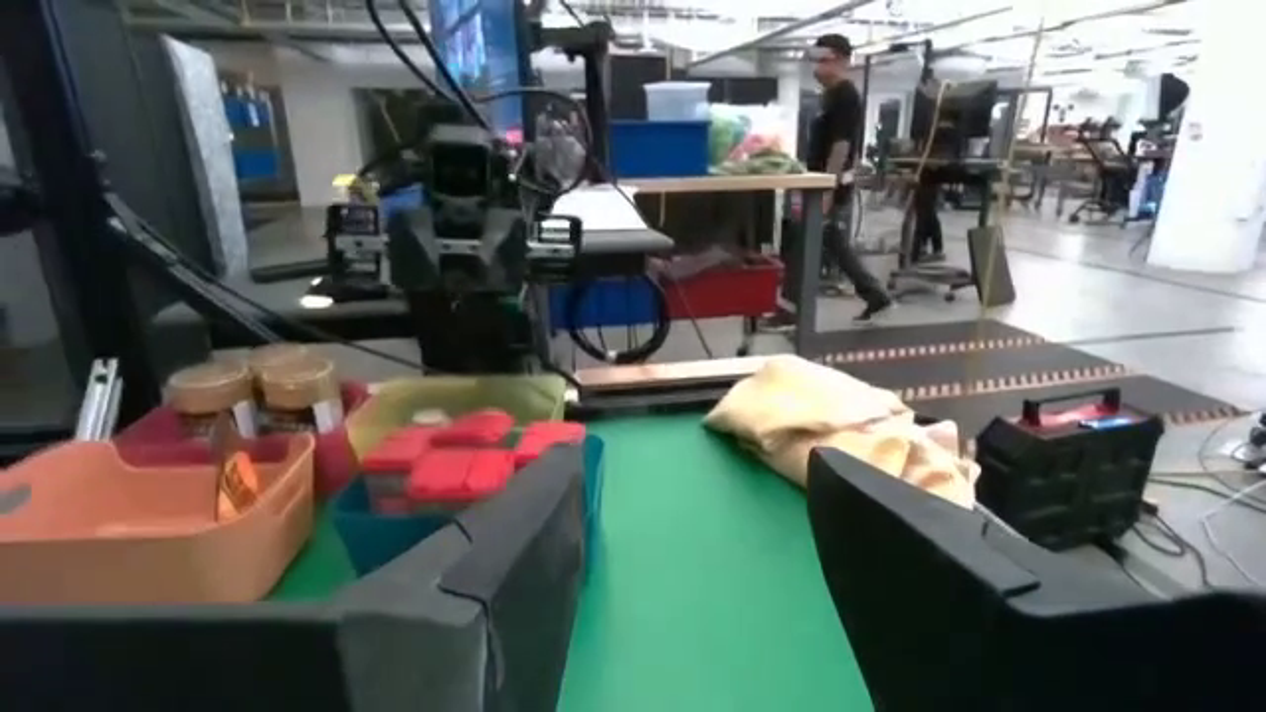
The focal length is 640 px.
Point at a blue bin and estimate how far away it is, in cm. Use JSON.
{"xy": [657, 147], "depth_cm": 233.4}
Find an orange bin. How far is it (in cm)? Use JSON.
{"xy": [125, 556], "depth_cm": 40.2}
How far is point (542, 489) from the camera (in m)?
0.08
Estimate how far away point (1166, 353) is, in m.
3.46
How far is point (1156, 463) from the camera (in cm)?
235.5
